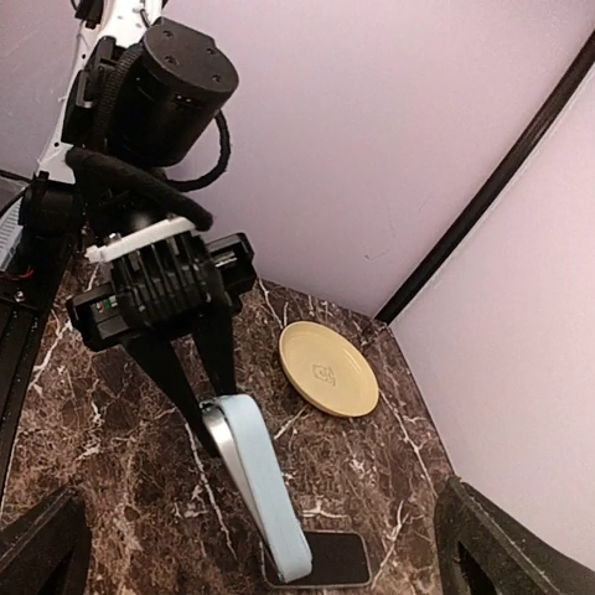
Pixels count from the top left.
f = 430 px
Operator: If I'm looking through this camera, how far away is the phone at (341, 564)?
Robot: The camera is separated from the phone at (341, 564) by 430 mm.
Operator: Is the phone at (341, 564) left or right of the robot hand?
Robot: Aligning the TCP with the phone at (341, 564) requires a shift to the right.
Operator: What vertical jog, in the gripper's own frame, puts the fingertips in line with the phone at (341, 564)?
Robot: Measured in the wrist cam image, the phone at (341, 564)'s vertical distance from the end effector's aim line is 381 mm down.
